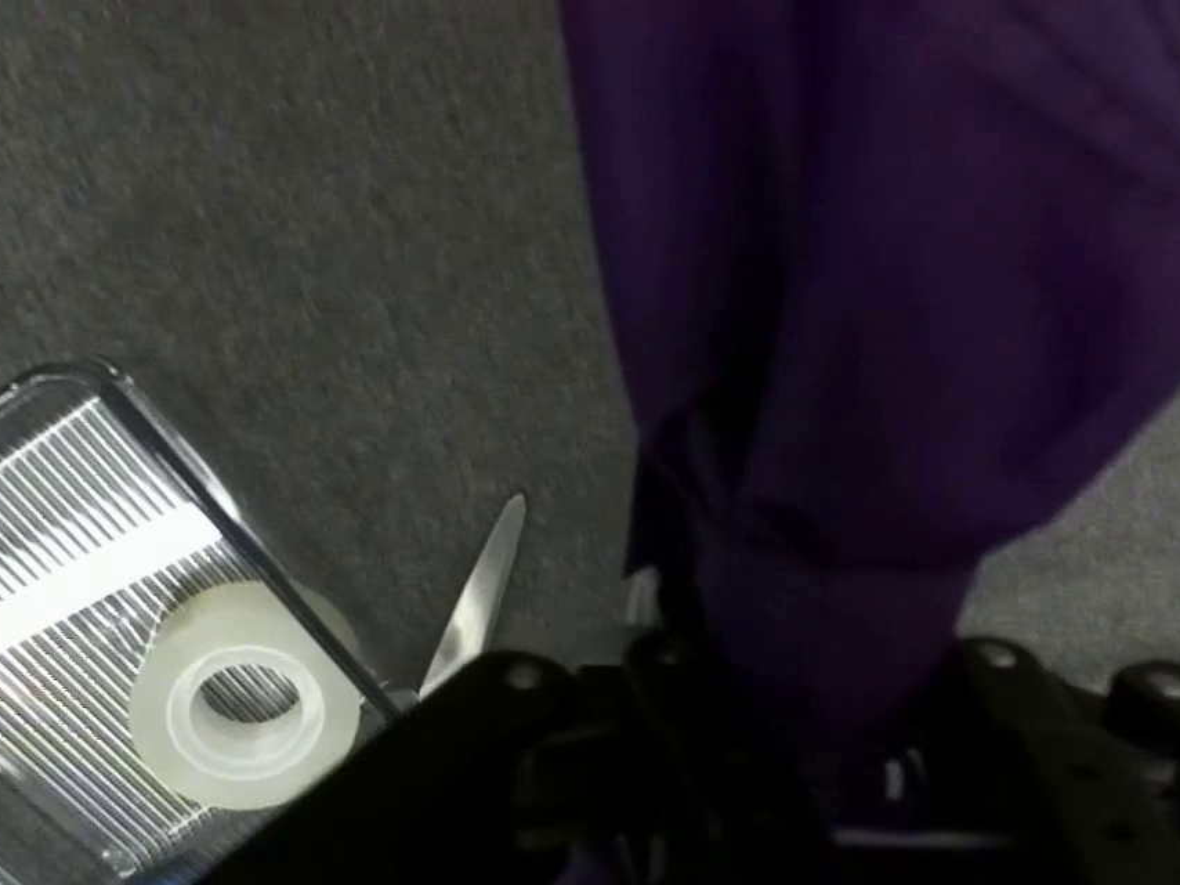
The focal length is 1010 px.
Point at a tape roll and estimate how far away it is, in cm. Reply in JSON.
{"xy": [227, 762], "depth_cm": 24.3}
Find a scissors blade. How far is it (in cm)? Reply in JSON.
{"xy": [484, 589], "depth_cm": 27.3}
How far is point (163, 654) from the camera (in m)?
0.237
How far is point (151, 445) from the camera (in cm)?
23.9
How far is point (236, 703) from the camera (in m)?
0.249
